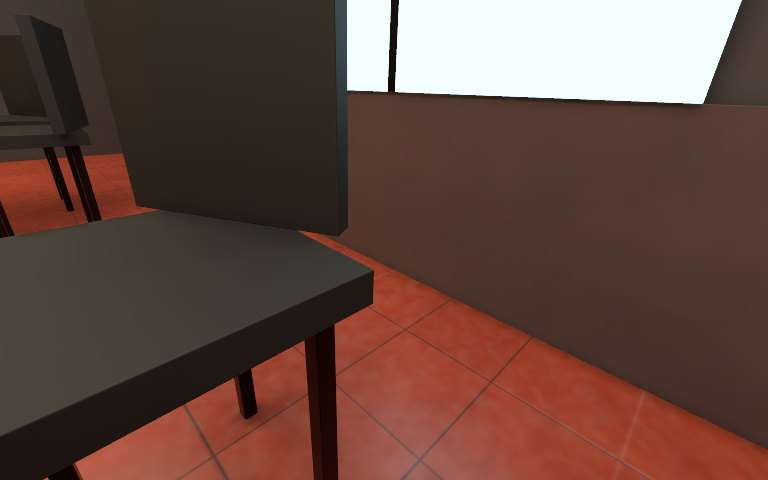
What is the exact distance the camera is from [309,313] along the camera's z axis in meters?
0.36

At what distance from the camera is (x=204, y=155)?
52.0cm

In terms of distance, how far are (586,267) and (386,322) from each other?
61.0cm

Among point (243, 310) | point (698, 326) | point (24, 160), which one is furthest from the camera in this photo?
point (24, 160)

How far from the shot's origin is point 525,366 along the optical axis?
97.4 cm

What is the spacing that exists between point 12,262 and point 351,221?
4.037ft

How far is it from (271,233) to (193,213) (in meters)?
0.16

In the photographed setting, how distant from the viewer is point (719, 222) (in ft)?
2.37

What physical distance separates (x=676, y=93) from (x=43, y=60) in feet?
6.39

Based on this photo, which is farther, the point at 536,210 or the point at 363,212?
the point at 363,212

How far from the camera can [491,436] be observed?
77.0 centimetres

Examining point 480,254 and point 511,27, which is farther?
point 480,254

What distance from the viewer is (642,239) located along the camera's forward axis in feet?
2.71

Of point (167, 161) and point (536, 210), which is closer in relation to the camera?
point (167, 161)

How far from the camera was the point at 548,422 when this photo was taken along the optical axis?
809mm

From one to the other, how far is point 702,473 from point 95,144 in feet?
15.54

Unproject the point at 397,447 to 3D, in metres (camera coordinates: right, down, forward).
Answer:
(0.029, 0.445, 0.738)

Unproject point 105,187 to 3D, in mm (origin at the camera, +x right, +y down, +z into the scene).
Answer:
(-1988, -375, 2458)

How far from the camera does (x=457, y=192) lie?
115.2 cm

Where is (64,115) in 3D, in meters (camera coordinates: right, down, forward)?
(-1.264, -0.493, 1.362)

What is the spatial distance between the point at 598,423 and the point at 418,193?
2.782 feet

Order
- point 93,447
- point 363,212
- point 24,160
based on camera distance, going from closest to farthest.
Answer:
point 93,447
point 363,212
point 24,160

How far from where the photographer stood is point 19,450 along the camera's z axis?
21.7 cm
